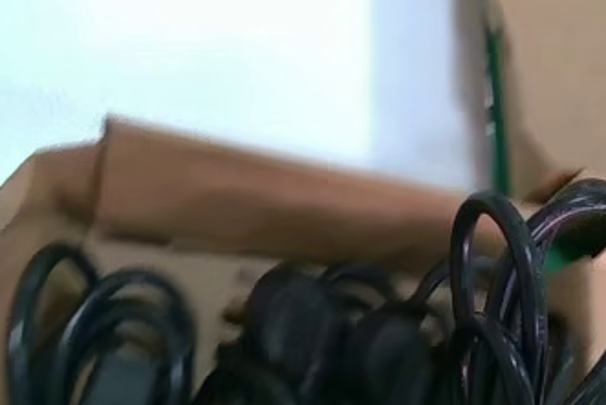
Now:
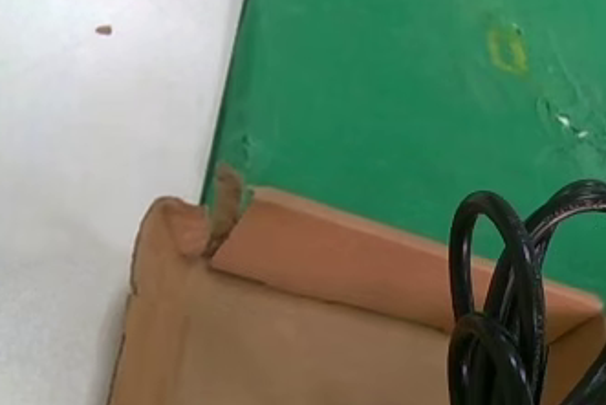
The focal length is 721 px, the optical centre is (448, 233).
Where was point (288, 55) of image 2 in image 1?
out of view
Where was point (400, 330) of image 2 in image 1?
out of view
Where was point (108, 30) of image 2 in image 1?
out of view
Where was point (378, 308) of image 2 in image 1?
out of view
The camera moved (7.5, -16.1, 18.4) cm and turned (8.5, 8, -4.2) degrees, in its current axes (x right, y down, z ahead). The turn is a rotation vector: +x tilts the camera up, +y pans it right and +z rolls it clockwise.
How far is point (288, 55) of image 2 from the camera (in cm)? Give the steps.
Match in image 1: out of view, so can't triangulate
Estimated depth ≈ 37.5 cm
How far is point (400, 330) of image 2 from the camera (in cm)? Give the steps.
Match in image 1: out of view, so can't triangulate
Estimated depth ≈ 32.7 cm
